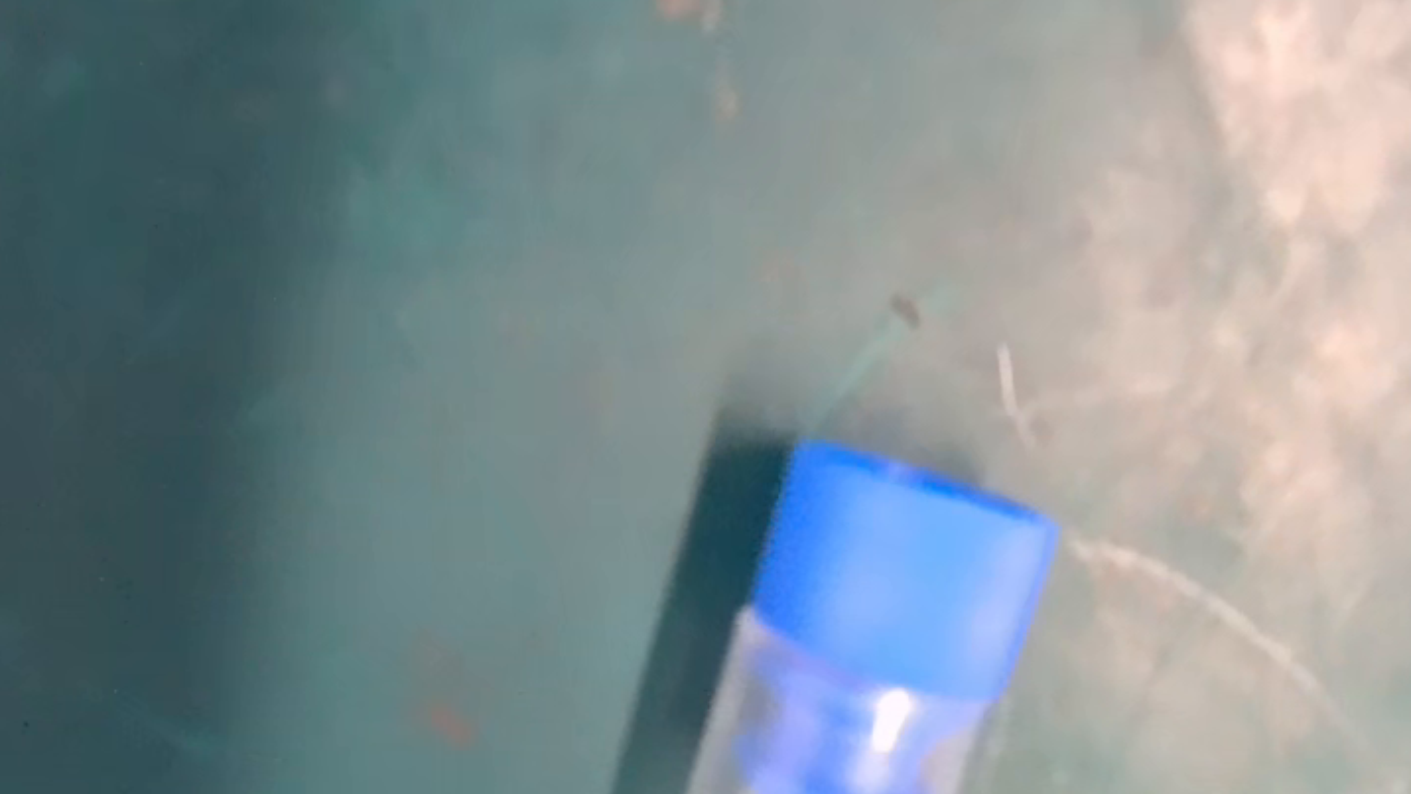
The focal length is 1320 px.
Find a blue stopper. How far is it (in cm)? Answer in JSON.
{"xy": [897, 560], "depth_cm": 7.8}
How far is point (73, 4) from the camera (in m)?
0.075
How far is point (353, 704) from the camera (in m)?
0.085
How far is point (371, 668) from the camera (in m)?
0.084
